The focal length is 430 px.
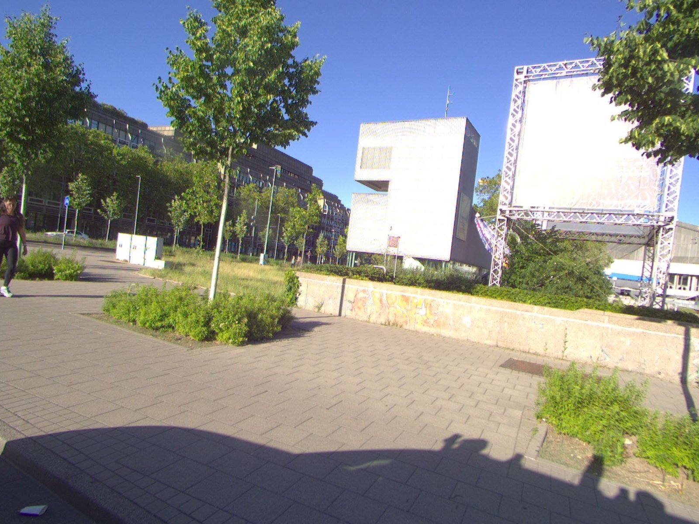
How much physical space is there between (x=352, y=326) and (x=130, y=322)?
4239mm

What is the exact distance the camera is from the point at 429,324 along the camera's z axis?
951 centimetres

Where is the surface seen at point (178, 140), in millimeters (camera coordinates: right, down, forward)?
(-2798, -1911, 7153)

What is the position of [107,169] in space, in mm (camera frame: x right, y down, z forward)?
(-33977, -12453, 61295)

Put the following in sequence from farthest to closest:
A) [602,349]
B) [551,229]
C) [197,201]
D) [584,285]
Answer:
[197,201] > [551,229] > [584,285] > [602,349]

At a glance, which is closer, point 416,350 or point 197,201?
point 416,350

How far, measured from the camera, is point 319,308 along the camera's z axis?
431 inches

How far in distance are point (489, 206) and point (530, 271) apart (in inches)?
2389

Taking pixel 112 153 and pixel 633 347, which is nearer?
pixel 633 347

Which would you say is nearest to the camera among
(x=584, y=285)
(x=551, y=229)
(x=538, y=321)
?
(x=538, y=321)

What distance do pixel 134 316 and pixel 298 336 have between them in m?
2.61

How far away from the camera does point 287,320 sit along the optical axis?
794 cm

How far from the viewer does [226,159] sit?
25.5ft

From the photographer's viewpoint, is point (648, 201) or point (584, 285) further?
point (584, 285)

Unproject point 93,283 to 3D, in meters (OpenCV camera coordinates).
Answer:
(-6.59, 0.54, 11.17)

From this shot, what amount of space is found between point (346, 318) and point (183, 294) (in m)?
3.85

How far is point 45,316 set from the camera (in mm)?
6603

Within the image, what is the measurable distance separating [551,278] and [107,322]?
13.4m

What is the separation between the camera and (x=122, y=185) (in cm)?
6409

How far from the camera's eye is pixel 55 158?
11510mm

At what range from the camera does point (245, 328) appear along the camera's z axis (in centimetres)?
639

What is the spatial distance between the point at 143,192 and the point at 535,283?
6527 cm

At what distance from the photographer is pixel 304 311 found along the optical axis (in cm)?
1060
